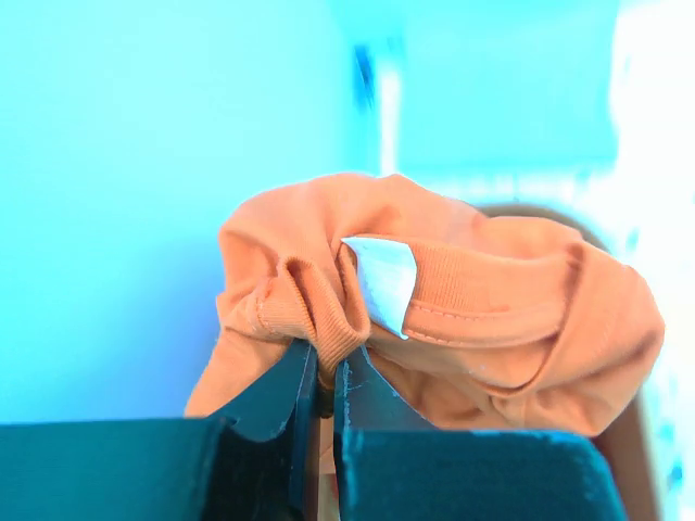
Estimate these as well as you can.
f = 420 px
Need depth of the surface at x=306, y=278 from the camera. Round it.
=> ~5 inches
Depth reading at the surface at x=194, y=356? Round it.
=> ~11 inches
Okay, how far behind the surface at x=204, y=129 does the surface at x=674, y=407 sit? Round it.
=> ~4 inches
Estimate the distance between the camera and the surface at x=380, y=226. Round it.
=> ~6 inches
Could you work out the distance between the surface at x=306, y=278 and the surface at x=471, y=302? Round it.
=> ~2 inches
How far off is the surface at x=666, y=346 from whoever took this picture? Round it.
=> ~16 inches
